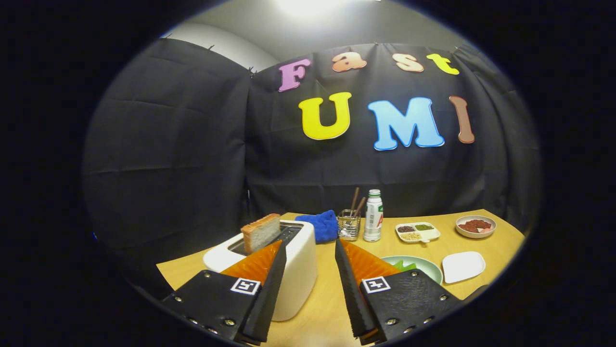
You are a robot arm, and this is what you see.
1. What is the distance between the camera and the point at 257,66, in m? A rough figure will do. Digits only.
1.06
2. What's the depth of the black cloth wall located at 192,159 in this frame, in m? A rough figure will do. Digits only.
0.70
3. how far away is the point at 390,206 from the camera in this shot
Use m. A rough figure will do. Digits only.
0.71
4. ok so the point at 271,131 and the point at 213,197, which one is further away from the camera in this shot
point at 271,131
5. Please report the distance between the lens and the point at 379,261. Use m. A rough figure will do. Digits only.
0.09
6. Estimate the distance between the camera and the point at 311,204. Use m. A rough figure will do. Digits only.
0.89
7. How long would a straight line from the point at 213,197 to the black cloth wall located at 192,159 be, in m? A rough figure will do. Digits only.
0.30
